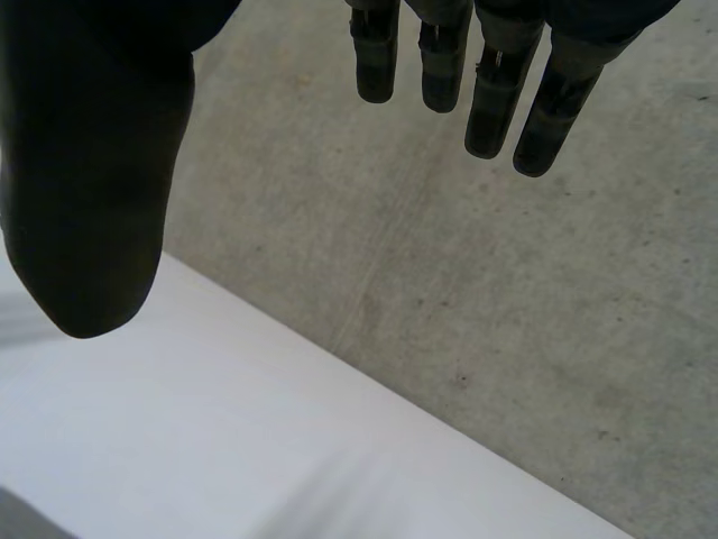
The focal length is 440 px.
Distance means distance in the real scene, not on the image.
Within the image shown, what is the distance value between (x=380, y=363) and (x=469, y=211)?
0.926ft

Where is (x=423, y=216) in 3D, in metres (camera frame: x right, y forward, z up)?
(0.108, 0.699, 0.078)

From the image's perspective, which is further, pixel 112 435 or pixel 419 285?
pixel 419 285

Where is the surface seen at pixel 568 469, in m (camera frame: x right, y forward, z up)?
(0.308, 0.634, -0.295)

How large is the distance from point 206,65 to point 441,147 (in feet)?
1.605

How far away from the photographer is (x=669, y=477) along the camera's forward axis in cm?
59.0

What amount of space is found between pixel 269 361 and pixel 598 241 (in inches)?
19.39

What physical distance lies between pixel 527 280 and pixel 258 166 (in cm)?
49.9

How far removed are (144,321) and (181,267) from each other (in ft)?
0.832

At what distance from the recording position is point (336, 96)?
0.747 metres

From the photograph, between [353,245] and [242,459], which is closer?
[242,459]

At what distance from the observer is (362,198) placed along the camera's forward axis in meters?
0.734

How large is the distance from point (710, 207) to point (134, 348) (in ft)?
2.458

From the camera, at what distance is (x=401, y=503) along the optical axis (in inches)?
18.72

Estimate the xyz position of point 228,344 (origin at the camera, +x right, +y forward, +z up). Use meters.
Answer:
(-0.183, 0.637, -0.113)

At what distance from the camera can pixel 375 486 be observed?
1.581 feet

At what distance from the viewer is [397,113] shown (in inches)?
27.96

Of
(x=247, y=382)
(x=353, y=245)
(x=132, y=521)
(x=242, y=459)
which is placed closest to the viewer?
(x=132, y=521)

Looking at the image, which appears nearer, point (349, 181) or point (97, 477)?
point (97, 477)

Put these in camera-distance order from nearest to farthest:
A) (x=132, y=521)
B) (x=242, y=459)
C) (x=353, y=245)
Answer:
(x=132, y=521) → (x=242, y=459) → (x=353, y=245)

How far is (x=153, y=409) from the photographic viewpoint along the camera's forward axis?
0.447 metres

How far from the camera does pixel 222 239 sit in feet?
2.750

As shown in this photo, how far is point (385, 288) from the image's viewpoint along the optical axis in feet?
2.376
